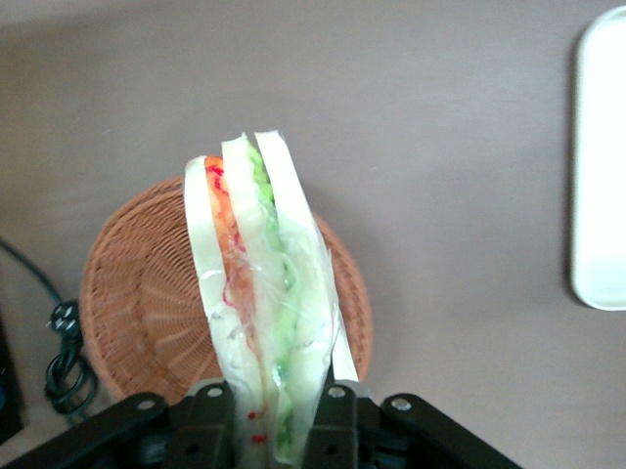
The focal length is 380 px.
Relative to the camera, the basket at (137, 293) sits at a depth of 419 mm.
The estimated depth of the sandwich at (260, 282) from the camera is 126 mm.
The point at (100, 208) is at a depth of 420 mm.
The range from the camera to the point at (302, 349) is 119 mm.
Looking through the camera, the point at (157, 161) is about 401 mm away.
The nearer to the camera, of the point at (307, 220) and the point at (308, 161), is the point at (307, 220).
